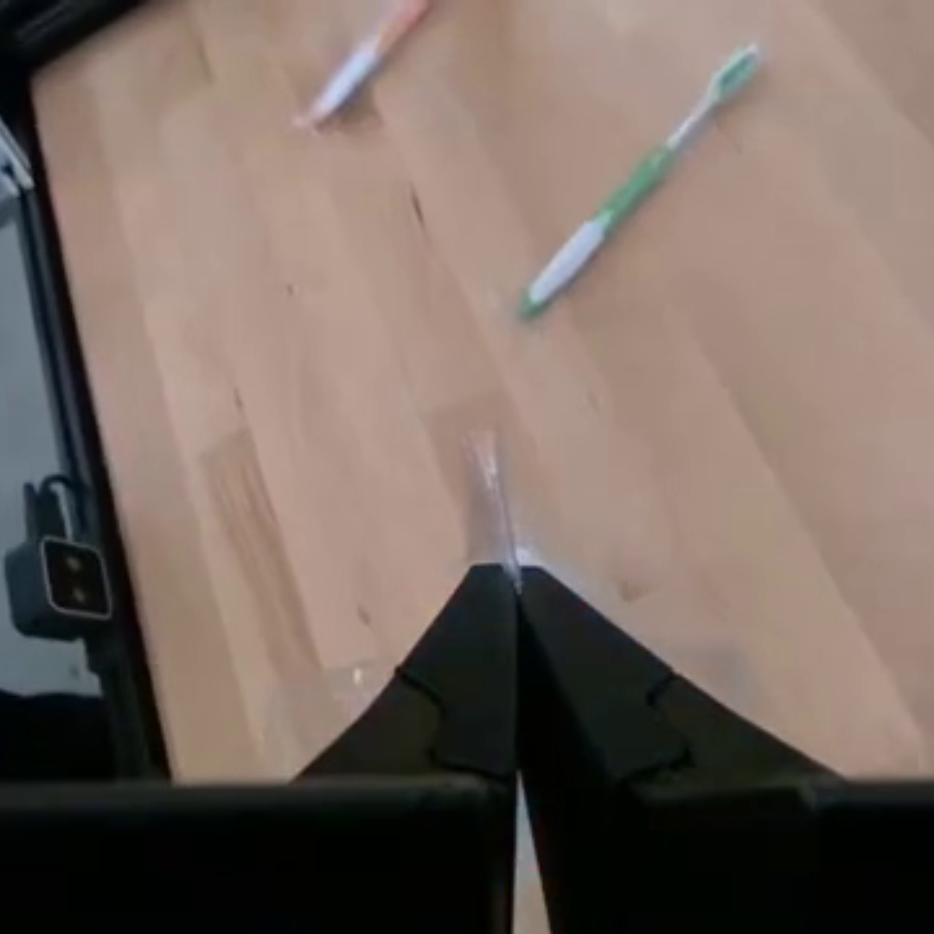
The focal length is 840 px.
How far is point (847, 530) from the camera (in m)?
0.364
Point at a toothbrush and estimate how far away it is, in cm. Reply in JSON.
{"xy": [738, 68], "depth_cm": 44.0}
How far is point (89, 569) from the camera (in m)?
0.451
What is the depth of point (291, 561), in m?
0.443
